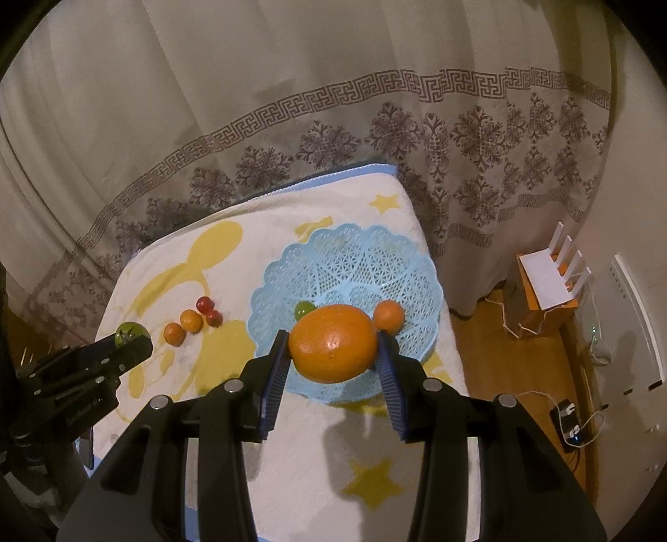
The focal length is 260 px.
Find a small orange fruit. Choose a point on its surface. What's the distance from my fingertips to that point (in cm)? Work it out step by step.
Where the fingertips would meet: pixel (332, 343), depth: about 12.9 cm
Small orange fruit: pixel (388, 315), depth: about 26.0 cm
Forward = object depth - fingertip depth = 26.0 - 12.9 = 13.1 cm
Right of the fingertips: about 5.9 cm
Down from the fingertips: about 0.7 cm
Distance = sqrt(forward^2 + right^2 + down^2) = sqrt(13.1^2 + 5.9^2 + 0.7^2) = 14.4 cm
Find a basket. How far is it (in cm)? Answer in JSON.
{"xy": [345, 258], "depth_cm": 33.9}
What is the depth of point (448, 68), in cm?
31.1
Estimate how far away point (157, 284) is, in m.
0.48
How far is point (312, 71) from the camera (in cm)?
36.9
